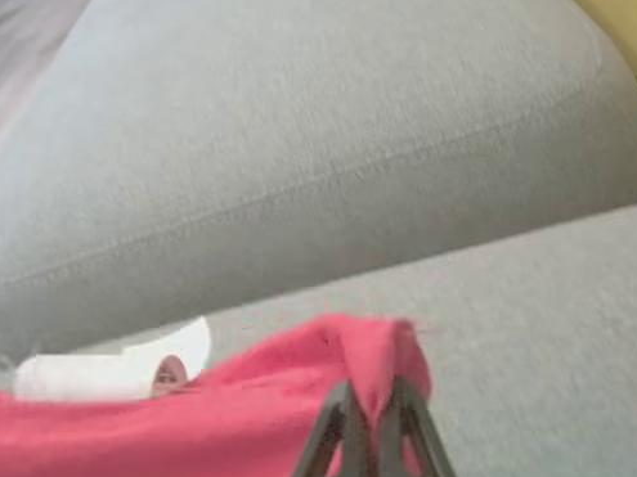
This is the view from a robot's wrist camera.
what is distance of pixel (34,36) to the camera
248.4 centimetres.

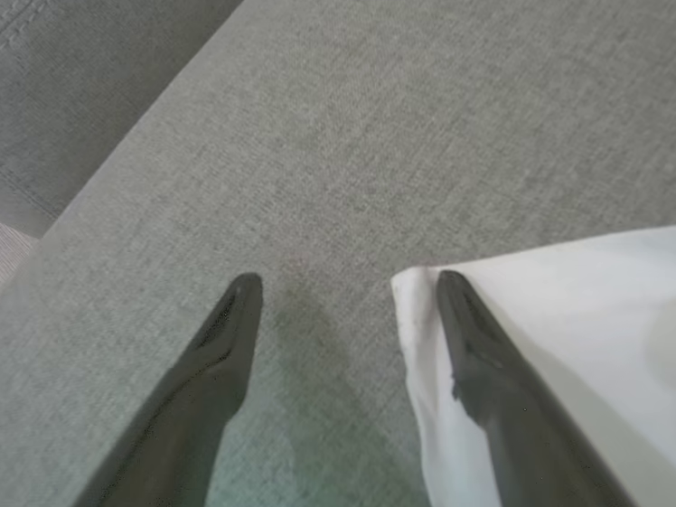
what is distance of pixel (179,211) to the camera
12.6 centimetres.

